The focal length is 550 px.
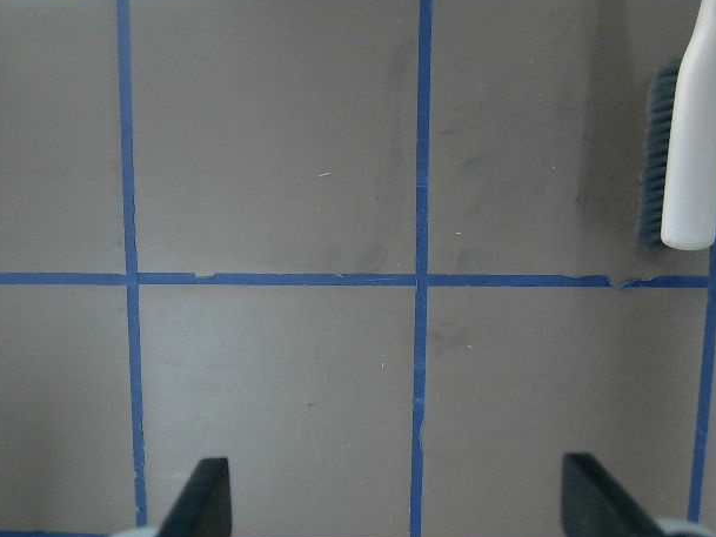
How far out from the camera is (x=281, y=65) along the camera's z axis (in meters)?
0.437

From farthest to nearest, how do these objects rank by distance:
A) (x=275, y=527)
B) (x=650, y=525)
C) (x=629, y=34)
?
(x=275, y=527), (x=629, y=34), (x=650, y=525)

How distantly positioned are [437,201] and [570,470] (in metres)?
0.323

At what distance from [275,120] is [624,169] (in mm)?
282

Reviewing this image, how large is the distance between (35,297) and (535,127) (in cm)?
44.2

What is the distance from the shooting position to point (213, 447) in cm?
47.6

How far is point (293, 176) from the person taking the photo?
1.465 feet

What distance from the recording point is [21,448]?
1.585 feet

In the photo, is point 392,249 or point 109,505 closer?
point 392,249

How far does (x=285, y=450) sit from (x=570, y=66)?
0.394 metres

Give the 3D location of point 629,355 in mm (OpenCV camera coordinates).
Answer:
(225, 72, 453)

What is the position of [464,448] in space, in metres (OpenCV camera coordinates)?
(0.092, 0.154, 0.468)

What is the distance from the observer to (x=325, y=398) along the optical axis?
1.534 ft

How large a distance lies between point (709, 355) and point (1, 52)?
63.4 centimetres

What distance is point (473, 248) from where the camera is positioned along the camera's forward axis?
0.448 m

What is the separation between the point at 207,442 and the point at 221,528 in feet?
1.199

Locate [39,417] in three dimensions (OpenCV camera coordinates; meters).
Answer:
(-0.283, 0.133, 0.479)

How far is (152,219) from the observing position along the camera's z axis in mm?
455

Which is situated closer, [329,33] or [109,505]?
[329,33]

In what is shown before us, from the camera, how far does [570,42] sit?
427mm

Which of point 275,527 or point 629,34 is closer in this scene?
point 629,34

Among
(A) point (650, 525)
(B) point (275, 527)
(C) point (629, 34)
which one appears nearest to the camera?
(A) point (650, 525)

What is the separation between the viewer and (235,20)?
43.4 cm
